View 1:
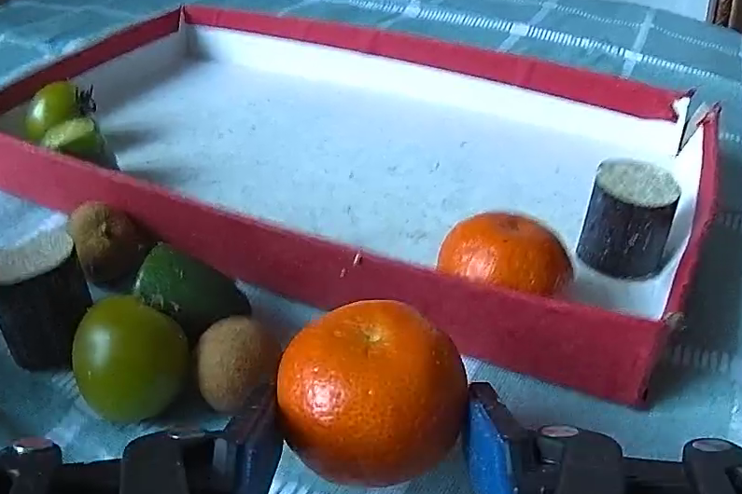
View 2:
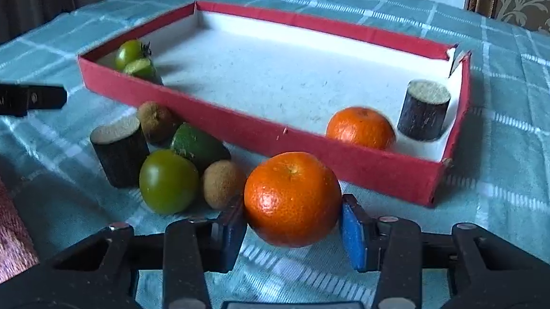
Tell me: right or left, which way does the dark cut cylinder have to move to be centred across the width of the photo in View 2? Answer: left
